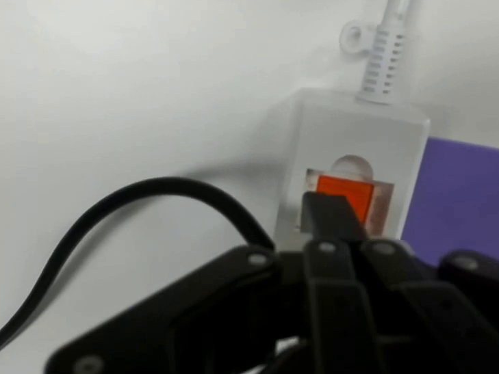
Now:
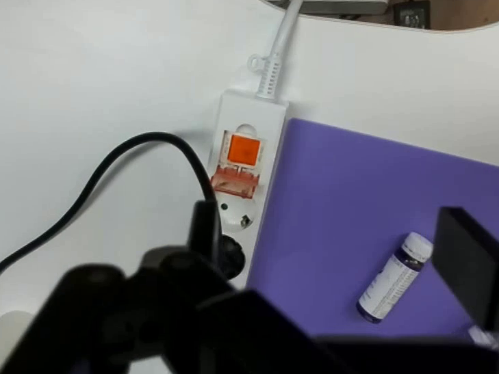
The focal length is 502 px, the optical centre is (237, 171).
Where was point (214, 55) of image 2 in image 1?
[267, 28]
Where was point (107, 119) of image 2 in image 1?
[74, 153]
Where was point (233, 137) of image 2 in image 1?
[323, 181]
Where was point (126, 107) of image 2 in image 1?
[108, 131]
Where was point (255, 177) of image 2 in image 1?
hidden
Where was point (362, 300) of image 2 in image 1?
out of view
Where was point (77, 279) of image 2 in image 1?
on the gripper
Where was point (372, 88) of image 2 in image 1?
out of view
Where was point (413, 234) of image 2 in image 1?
out of view
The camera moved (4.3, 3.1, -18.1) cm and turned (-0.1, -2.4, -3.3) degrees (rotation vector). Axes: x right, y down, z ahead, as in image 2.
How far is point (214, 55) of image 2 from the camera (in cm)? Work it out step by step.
Match in image 1: (267, 28)
Lens distortion: small
Without the rotation = (267, 28) rotated by (0.1, 2.4, 3.3) degrees = (296, 29)
Shift in x = 296 - 214 = 82 px
Pixels from centre = 296 - 237 = 59 px
Depth = (focal length · move right - pixels from centre · move ahead) / shift = (502 · 4.3 - 59 · (-18.1)) / 82 = (2158.6 - (-1067.9)) / 82 = 3226.5 / 82 = 39.3 cm
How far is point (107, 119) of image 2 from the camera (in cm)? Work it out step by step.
Match in image 1: (74, 153)
Lens distortion: small
Without the rotation = (74, 153) rotated by (0.1, 2.4, 3.3) degrees = (98, 144)
Shift in y = 144 - 119 = 25 px
Pixels from centre = 144 - 171 = -27 px
Depth = (focal length · move down - pixels from centre · move ahead) / shift = (502 · 3.1 - (-27) · (-18.1)) / 25 = (1556.2 - 488.7) / 25 = 1067.5 / 25 = 42.7 cm
